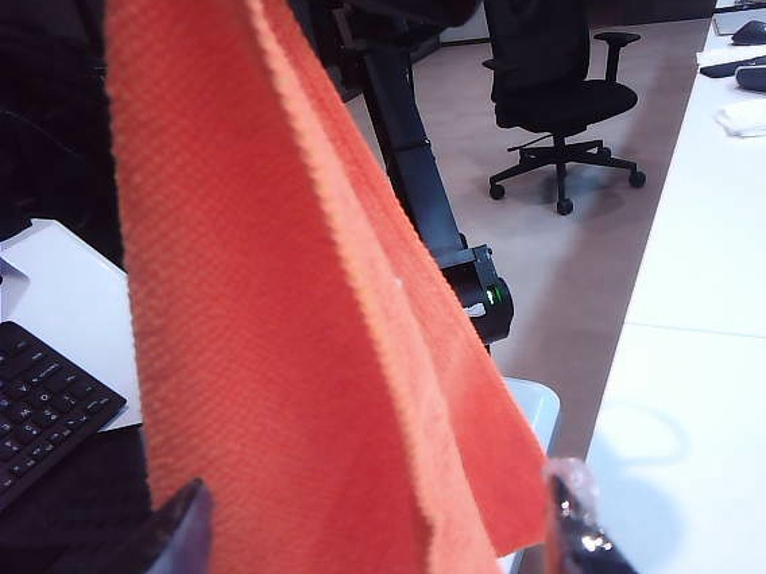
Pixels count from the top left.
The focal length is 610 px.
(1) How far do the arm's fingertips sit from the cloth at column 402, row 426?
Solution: 0.010 m
